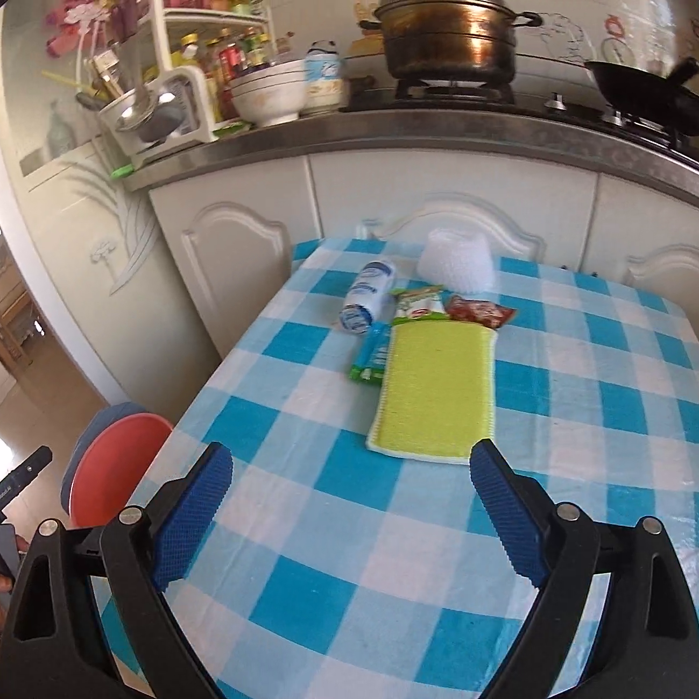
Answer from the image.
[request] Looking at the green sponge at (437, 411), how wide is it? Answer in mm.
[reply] 87 millimetres
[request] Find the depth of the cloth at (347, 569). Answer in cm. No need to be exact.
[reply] 18 centimetres
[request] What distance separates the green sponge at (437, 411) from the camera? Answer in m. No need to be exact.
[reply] 0.23 metres
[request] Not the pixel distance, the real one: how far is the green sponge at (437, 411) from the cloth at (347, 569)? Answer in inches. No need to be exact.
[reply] 5 inches
